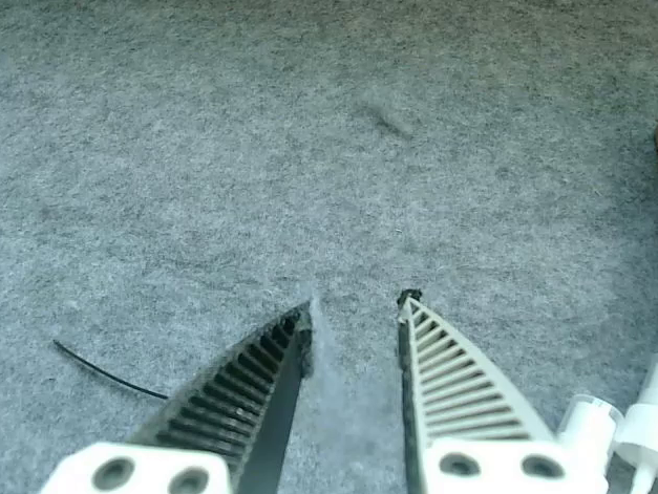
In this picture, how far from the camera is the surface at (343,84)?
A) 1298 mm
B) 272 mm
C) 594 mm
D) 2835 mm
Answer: B
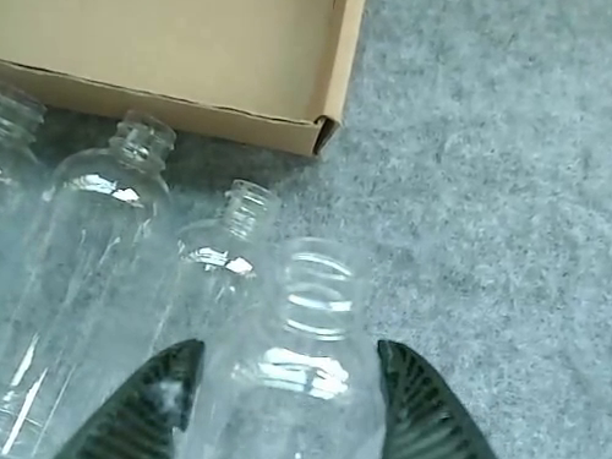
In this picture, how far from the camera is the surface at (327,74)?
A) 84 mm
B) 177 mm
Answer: B
